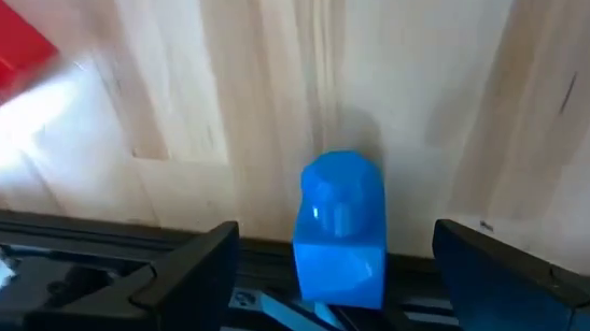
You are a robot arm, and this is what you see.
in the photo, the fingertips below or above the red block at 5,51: below
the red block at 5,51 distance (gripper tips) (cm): 12.0
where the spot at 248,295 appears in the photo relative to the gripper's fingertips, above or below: below
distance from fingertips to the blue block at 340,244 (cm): 0.8
